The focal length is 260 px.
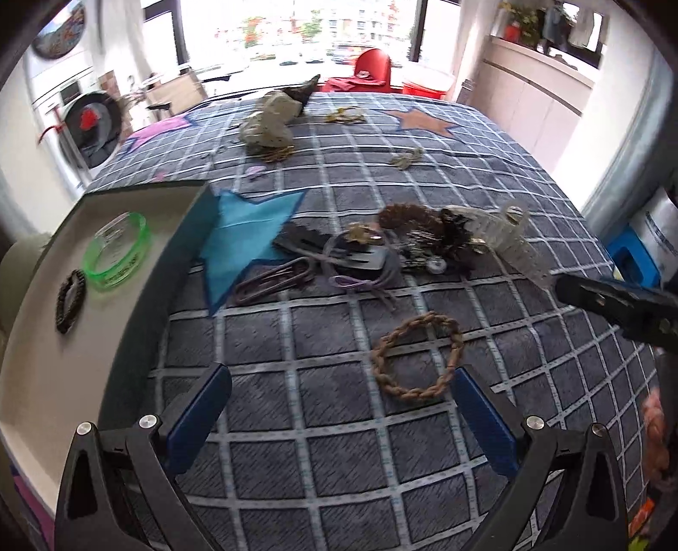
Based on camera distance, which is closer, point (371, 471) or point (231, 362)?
point (371, 471)

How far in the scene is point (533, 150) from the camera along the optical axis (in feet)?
3.786

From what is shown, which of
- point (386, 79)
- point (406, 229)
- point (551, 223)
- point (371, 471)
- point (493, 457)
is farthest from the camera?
point (386, 79)

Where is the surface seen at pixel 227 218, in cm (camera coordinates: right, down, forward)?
(-9.5, -4.9, 20.9)

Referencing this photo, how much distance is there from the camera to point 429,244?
18.7 cm

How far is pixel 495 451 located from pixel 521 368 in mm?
107

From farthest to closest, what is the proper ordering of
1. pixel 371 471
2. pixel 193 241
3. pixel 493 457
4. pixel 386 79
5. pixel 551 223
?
pixel 386 79
pixel 551 223
pixel 193 241
pixel 371 471
pixel 493 457

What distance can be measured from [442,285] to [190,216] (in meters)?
0.186

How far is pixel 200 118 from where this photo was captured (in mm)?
379

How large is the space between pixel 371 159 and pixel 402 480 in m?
0.284

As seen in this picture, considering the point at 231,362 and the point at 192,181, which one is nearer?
the point at 231,362

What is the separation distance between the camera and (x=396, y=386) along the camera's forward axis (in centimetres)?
13.3

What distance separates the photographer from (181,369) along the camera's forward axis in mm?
134

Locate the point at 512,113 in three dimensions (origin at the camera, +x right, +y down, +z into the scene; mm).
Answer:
(1129, -1084, 1224)

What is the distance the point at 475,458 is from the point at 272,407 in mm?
119

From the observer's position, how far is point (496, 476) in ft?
0.328

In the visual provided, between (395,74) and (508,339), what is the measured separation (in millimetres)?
2084

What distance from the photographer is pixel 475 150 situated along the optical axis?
312 mm

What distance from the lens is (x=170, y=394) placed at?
12.4cm

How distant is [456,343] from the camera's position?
0.148 m

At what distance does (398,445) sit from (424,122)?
428 mm

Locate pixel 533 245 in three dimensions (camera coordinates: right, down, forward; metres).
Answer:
(0.191, -0.033, 0.209)

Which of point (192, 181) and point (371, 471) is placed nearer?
point (371, 471)
